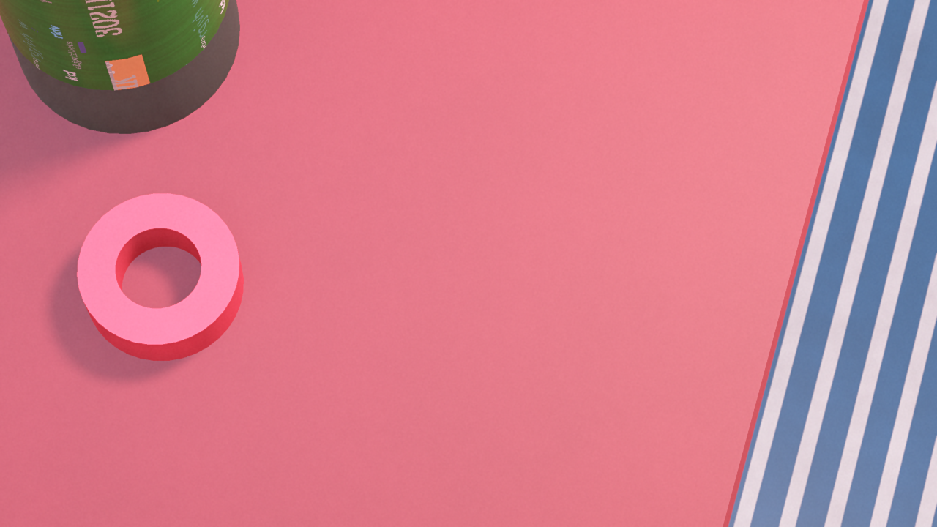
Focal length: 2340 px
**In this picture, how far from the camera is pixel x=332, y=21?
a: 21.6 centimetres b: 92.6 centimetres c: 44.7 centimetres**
b: 92.6 centimetres

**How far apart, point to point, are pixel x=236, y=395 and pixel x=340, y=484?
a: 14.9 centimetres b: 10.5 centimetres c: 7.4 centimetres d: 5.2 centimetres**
d: 5.2 centimetres

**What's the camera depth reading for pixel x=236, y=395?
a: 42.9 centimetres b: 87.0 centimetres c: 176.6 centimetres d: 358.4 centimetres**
b: 87.0 centimetres

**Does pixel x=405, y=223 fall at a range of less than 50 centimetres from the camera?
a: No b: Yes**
a: No

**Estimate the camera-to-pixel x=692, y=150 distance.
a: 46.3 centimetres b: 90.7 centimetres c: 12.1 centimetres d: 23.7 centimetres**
b: 90.7 centimetres

